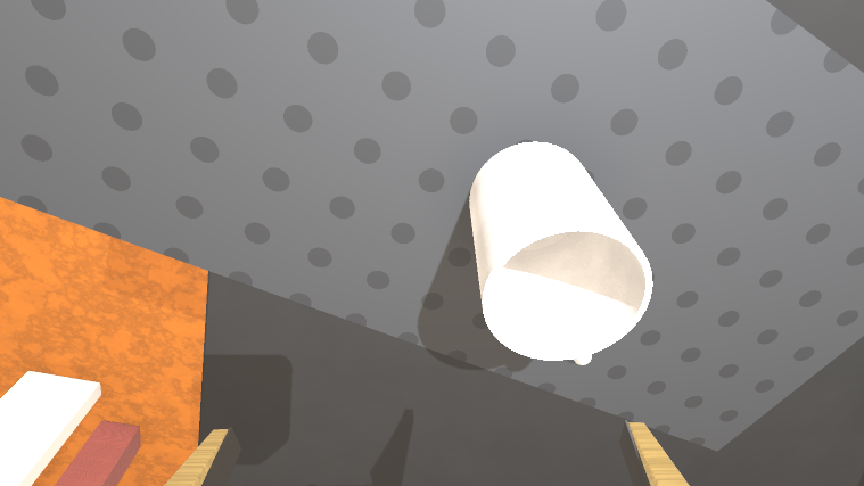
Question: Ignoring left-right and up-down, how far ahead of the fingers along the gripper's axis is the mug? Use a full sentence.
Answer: Along where the gripper points, the separation between its tips and the mug is 6.1 inches.

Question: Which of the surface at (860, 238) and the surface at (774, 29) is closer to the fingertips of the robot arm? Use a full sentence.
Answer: If you compare the surface at (860, 238) and the surface at (774, 29), the one nearest the gripper jaws is the surface at (774, 29).

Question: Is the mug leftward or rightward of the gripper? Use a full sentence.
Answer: Aligning the TCP with the mug requires a shift to the right.

